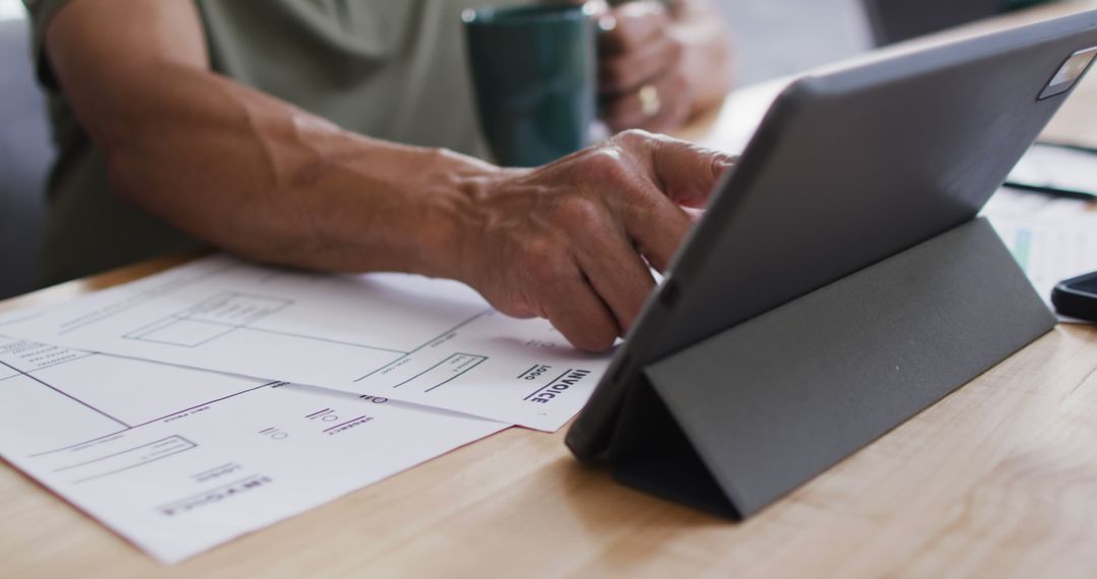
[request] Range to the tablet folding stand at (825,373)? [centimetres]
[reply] Approximately 65.3 cm.
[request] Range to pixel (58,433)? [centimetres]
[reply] Approximately 70.0 cm.
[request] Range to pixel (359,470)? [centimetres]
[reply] Approximately 65.5 cm.
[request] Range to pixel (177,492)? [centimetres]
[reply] Approximately 64.1 cm.
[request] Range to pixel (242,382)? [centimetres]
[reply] Approximately 74.4 cm.
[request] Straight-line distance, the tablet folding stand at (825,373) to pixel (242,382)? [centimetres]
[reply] approx 27.8 cm
